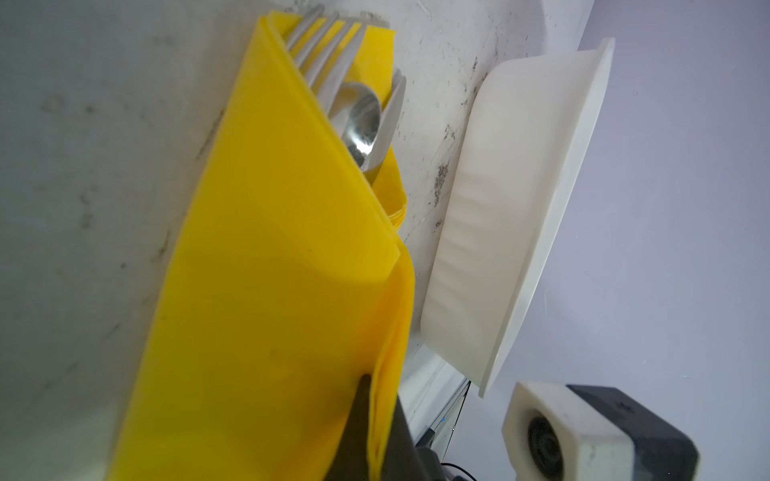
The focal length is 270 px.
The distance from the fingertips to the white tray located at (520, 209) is 126 mm.
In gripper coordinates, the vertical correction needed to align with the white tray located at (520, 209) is 30 mm up.
